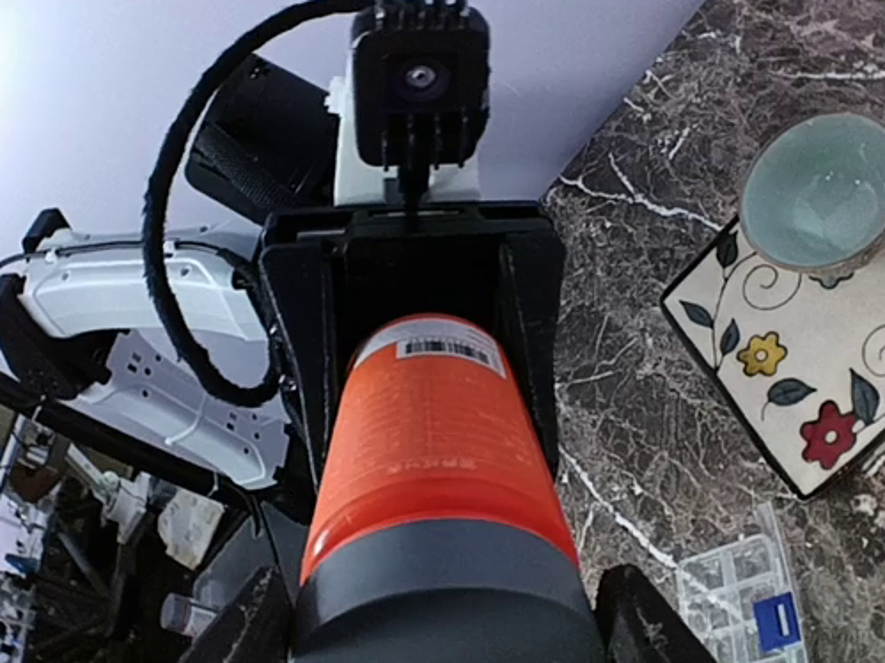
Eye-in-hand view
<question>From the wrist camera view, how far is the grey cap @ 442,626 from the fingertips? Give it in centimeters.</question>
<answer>1.9 cm.</answer>
